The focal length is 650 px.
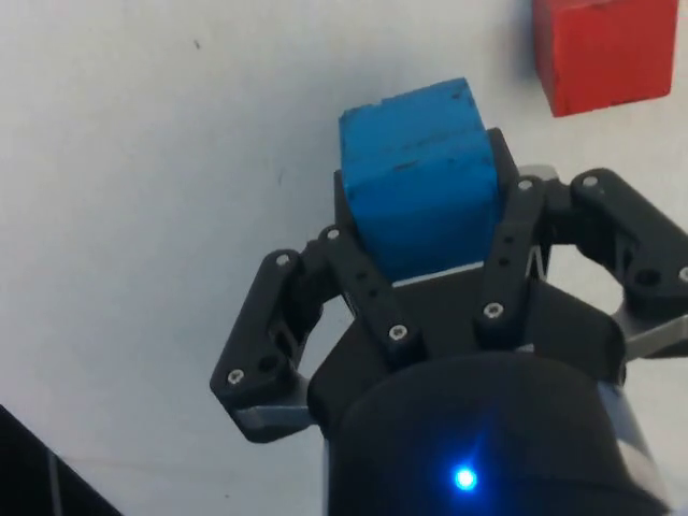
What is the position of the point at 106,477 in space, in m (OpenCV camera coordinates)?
(-0.224, 0.195, 0.618)

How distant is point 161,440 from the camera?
0.57 meters

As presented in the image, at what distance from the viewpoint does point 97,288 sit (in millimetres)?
443

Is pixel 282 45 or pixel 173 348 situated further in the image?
pixel 173 348

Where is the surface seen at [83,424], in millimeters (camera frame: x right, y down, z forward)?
(-222, 131, 557)

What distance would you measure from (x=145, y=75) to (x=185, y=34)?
3.2 centimetres

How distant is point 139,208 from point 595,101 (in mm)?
259

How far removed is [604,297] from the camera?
1.432 ft

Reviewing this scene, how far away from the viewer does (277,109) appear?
1.135ft

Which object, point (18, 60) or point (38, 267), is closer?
point (18, 60)

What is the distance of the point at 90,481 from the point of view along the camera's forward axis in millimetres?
624

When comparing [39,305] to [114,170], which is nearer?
[114,170]

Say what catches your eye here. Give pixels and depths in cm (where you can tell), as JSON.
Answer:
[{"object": "red cube", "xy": [606, 48], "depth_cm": 26.9}, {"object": "blue cube", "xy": [417, 177]}]

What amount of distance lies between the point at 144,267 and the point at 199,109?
128 mm

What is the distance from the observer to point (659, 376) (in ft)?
1.62

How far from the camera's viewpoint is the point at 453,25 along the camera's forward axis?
313mm

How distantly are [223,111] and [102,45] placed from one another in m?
0.07

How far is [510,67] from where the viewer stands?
327 mm
